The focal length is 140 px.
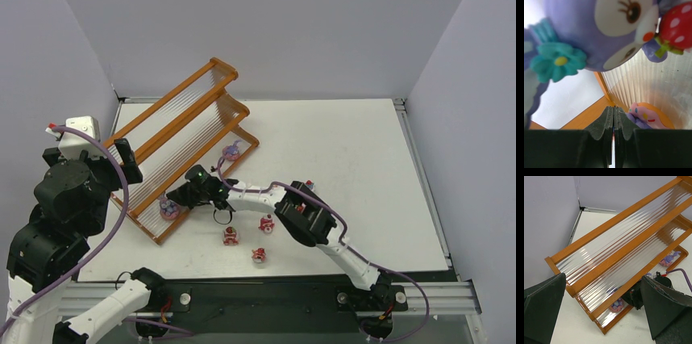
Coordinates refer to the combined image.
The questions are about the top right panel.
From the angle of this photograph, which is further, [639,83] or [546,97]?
[546,97]

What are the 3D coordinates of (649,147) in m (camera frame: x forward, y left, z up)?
(0.030, -0.009, -0.014)

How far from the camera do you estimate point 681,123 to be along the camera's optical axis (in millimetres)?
129

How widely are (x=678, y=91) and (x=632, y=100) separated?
0.388 feet

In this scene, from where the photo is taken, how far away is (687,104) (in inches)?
4.06

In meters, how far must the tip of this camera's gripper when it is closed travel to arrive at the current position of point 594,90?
0.295

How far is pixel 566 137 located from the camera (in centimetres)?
3.3

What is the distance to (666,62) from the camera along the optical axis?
0.310 ft

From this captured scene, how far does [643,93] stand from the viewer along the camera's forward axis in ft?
0.537

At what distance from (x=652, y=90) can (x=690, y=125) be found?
0.151 ft

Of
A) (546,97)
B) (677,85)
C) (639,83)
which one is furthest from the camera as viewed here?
(546,97)

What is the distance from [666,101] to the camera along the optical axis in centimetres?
12.8

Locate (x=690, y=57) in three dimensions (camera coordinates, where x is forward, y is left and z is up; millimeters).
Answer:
(74, -46, 15)

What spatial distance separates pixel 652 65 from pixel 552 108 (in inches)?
14.41

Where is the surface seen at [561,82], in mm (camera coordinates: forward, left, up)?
(408, 137, 5)

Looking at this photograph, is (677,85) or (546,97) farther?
(546,97)

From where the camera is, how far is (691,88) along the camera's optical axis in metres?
0.088

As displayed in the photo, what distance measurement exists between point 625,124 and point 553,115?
373 millimetres

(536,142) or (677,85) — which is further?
(677,85)

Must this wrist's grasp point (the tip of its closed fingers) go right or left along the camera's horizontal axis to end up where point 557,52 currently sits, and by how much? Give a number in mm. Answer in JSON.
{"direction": "left", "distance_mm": 24}

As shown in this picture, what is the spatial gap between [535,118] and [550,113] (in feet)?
0.134

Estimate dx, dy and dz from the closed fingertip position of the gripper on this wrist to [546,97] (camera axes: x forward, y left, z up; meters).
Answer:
(0.251, 0.179, -0.019)

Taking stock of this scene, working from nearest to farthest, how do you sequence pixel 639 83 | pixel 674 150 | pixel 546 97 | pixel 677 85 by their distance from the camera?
pixel 674 150
pixel 677 85
pixel 639 83
pixel 546 97

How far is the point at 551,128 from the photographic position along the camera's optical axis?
41.2 centimetres

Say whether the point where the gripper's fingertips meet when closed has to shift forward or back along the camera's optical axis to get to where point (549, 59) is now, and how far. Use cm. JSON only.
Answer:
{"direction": "back", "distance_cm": 9.3}

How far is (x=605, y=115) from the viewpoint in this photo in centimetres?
10.5

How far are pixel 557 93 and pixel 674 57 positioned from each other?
378mm
